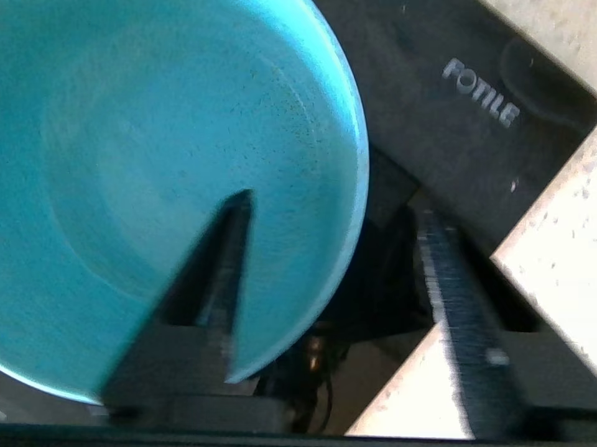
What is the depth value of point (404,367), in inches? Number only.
6.6
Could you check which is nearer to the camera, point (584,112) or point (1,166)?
point (1,166)
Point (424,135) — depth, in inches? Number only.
6.4
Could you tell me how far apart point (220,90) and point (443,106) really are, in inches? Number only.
3.5
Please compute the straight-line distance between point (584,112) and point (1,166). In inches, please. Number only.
8.5
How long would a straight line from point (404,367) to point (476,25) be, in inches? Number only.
5.6
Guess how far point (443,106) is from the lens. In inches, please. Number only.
6.3
